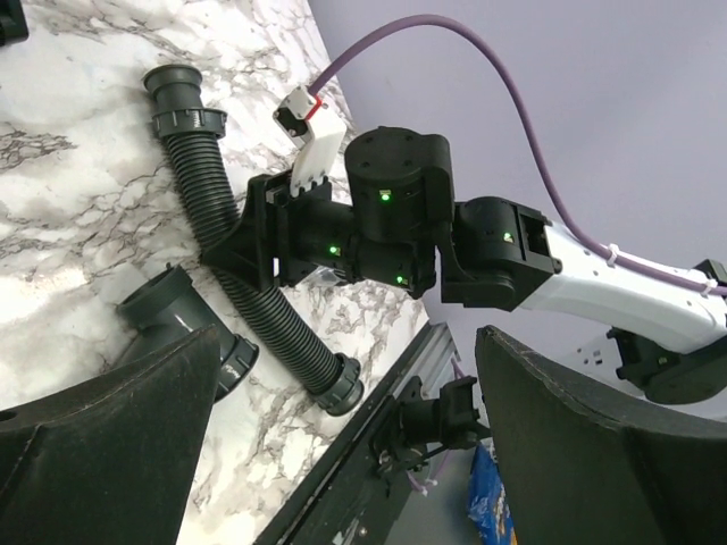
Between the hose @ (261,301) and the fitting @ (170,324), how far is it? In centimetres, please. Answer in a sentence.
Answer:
Measured point to point, the fitting @ (170,324) and the hose @ (261,301) are 11.4 centimetres apart.
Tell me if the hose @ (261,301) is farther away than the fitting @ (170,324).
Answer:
yes
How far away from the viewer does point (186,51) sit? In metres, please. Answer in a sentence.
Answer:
Along the camera's viewing axis, point (186,51) is 0.498 metres out.
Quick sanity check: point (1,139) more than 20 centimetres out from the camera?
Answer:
yes
